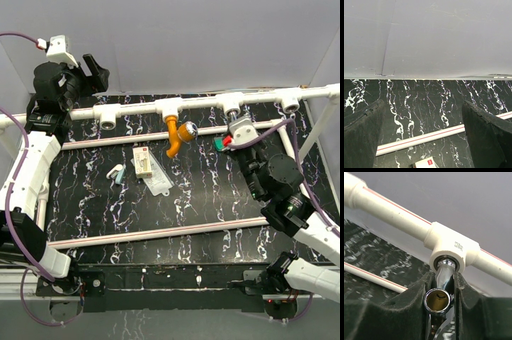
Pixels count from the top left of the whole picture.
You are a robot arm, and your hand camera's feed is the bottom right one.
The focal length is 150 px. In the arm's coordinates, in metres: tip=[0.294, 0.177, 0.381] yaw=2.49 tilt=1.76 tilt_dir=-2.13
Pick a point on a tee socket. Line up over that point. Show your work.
Tee socket: at (452, 250)
Going straight down, the gripper lands at: (442, 275)
Offset right in the image ≈ 0.001 m
Offset up in the image ≈ 0.013 m
Image right, in the arm's axes = (cos(yaw), sin(yaw)) = (cos(2.49), sin(2.49)) = (-0.795, 0.606)
Image up, in the arm's axes = (-sin(yaw), cos(yaw)) = (-0.606, -0.795)
Move = offset right × image right + offset up × image up = 0.001 × (-0.795, 0.606) + 0.013 × (-0.606, -0.795) = (-0.009, -0.010) m
New position = tip + move = (0.294, 0.177) + (-0.009, -0.010) = (0.285, 0.167) m
Length of the move = √((-0.009)² + (-0.010)²) = 0.013 m
Lined up already (within 0.02 m)? 0.013 < 0.02, so yes
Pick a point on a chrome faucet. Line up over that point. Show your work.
Chrome faucet: at (439, 299)
Going straight down, the gripper lands at: (442, 275)
Offset right in the image ≈ -0.006 m
Offset up in the image ≈ -0.038 m
Image right, in the arm's axes = (cos(yaw), sin(yaw)) = (cos(2.49), sin(2.49)) = (-0.795, 0.606)
Image up, in the arm's axes = (-sin(yaw), cos(yaw)) = (-0.606, -0.795)
Move = offset right × image right + offset up × image up = -0.006 × (-0.795, 0.606) + (-0.038) × (-0.606, -0.795) = (0.028, 0.027) m
New position = tip + move = (0.294, 0.177) + (0.028, 0.027) = (0.322, 0.204) m
Length of the move = √(0.028² + 0.027²) = 0.039 m
Lined up already (within 0.02 m)? 0.039 ≥ 0.02, so no
